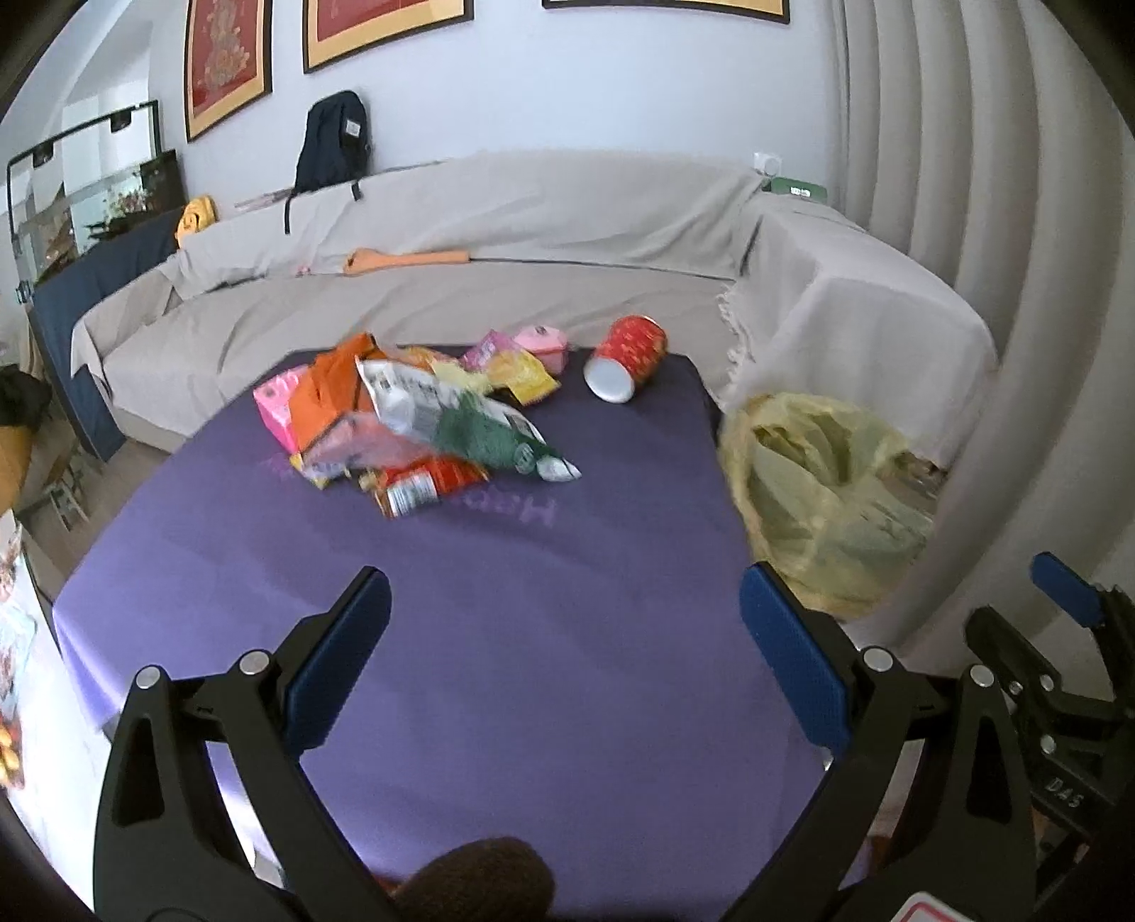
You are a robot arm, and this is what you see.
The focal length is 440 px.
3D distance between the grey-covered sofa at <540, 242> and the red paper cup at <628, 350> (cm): 74
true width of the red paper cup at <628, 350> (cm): 6
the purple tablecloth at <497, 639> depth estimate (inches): 9
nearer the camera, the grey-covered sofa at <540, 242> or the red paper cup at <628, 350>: red paper cup
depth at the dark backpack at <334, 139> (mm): 991
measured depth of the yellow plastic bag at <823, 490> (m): 0.32
